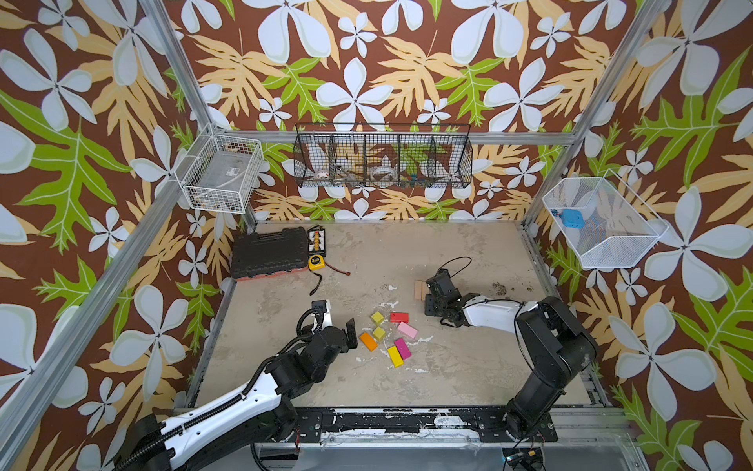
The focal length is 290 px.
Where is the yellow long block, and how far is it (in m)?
(395, 356), 0.871 m
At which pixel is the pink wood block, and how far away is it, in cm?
(403, 327), 92.2 cm
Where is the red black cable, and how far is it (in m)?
(346, 272), 1.066 m
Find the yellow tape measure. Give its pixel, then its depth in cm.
(316, 261), 106.7 cm
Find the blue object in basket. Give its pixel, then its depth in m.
(571, 217), 0.876 m
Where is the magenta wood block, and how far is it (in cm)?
(405, 352), 87.9 cm
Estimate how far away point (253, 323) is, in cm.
94.7
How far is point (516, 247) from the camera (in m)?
1.153
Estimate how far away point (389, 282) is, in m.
1.034
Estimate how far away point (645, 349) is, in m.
0.707
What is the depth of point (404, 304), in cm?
99.2
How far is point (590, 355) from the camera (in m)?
0.486
